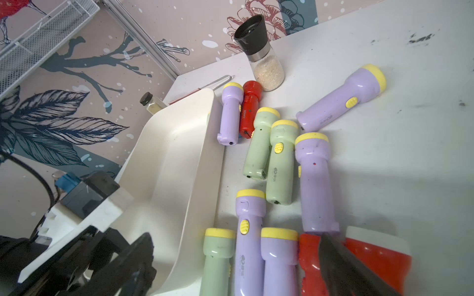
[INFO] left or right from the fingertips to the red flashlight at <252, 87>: Right.
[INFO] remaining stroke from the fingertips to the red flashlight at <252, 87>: 31.7 cm.
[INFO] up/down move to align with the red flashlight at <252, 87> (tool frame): Up 3.2 cm.
